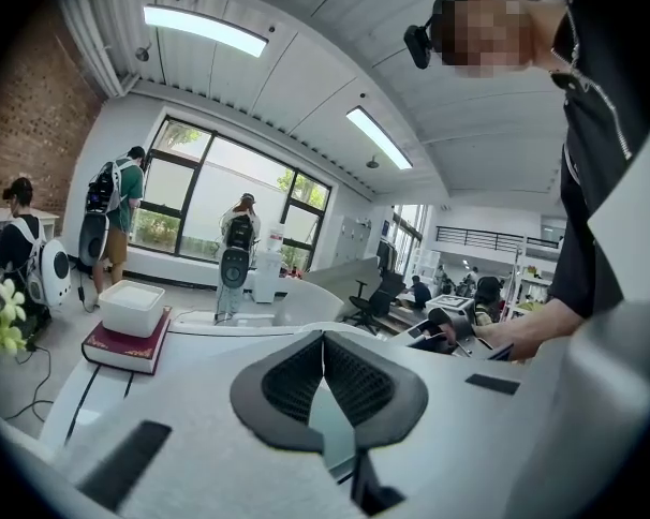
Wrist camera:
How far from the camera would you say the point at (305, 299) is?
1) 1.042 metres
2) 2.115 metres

1)

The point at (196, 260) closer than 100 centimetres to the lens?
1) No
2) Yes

1)

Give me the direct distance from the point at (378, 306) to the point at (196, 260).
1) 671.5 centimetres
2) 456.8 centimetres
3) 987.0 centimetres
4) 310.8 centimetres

4)

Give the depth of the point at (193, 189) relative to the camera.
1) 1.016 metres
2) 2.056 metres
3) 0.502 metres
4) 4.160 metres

2)

